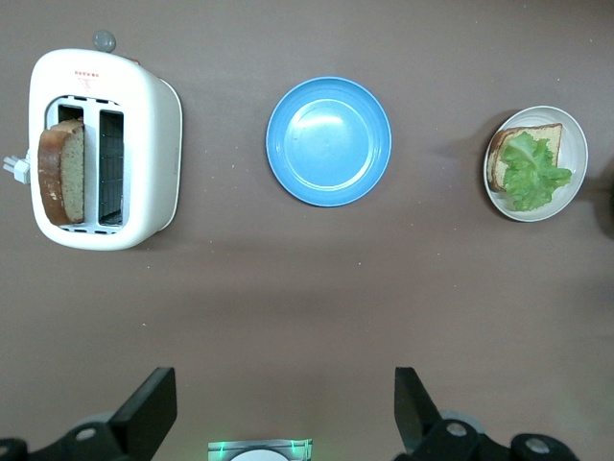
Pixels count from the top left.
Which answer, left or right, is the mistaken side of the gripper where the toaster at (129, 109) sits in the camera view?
right
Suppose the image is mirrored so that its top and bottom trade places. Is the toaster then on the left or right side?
left
